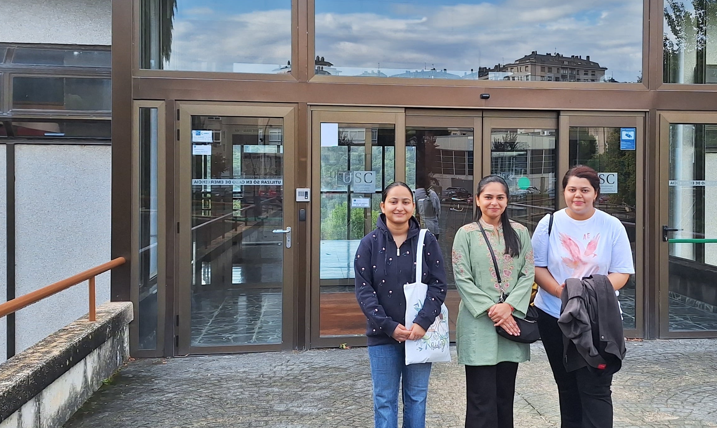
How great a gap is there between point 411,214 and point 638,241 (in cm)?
376

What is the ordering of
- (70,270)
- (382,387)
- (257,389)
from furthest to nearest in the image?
(70,270) → (257,389) → (382,387)

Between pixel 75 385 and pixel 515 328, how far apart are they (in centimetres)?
324

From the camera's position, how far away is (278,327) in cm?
654

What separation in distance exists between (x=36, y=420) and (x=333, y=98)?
129 inches

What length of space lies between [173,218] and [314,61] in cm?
182

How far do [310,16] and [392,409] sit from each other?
389 cm

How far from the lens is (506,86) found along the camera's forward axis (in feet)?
21.1

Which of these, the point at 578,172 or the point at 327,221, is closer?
the point at 578,172

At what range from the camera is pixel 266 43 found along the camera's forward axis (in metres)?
6.39

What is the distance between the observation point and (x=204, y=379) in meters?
5.83

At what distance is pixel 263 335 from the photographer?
654 centimetres

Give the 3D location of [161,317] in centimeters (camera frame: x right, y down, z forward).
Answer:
(-165, 86, 646)

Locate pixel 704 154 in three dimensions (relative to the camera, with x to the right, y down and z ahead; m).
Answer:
(3.38, -0.57, 6.50)

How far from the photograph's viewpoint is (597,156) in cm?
652

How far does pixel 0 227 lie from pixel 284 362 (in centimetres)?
340

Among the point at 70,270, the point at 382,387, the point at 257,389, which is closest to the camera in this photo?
the point at 382,387

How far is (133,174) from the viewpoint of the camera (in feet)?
20.9

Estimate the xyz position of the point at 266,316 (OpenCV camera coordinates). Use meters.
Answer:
(-0.79, 0.89, 6.55)

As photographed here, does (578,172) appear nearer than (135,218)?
Yes

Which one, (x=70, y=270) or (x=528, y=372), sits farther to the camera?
(x=70, y=270)

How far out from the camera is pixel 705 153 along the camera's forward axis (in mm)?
6498

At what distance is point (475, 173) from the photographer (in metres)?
6.59
